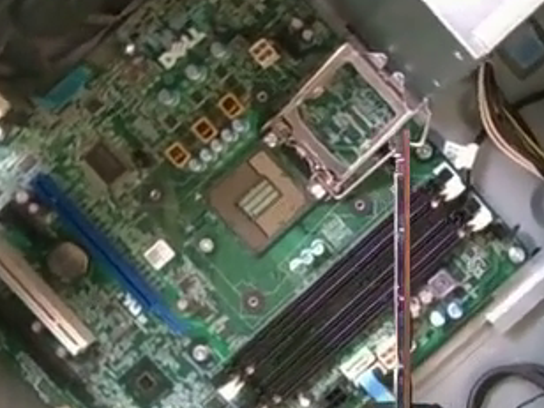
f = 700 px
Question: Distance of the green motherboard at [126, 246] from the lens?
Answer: 0.372 m.

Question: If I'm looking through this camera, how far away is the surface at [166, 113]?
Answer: It's 0.368 m away.

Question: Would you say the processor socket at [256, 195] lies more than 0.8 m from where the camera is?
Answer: Nope

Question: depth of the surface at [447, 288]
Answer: Depth: 0.345 m.

